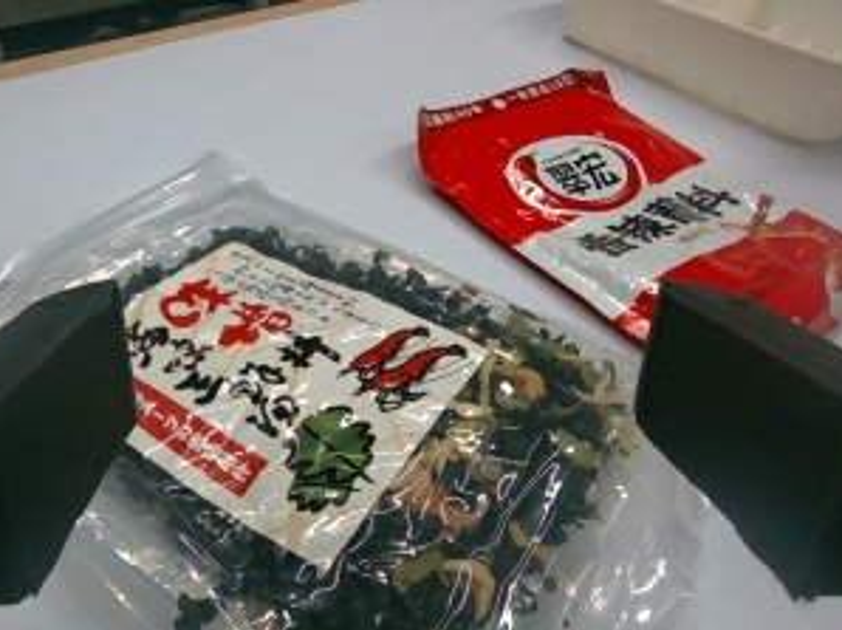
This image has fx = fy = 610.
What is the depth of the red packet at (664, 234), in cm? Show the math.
True size: about 21.1 cm
Opposite edges: (454, 105), (825, 333)
Size in pixels = sqrt((825 - 454)^2 + (333 - 105)^2) = 435 px
Depth = focal length * true size / size in pixels = 610 * 21.1 / 435 = 29.6 cm
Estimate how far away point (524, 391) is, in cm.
20.3
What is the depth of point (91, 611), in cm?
16.4
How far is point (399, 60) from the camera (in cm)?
44.0
